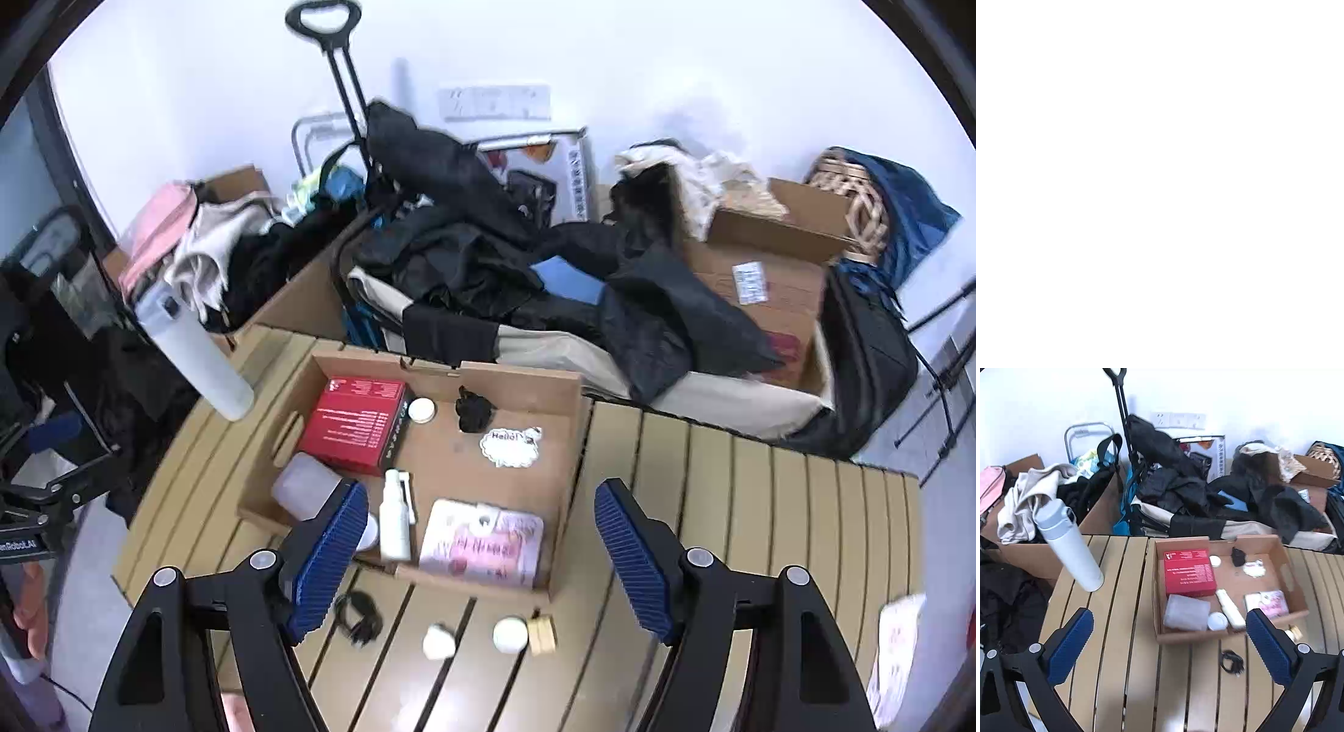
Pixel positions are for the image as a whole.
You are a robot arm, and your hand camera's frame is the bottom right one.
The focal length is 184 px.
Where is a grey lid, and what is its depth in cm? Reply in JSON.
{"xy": [1052, 516], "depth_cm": 22.7}
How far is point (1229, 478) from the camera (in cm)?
64.4
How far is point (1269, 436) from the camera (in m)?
0.627
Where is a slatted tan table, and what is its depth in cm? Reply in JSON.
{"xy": [1117, 665], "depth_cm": 29.9}
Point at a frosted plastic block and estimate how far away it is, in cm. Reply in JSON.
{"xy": [1186, 612], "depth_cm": 32.3}
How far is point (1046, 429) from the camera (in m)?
0.637
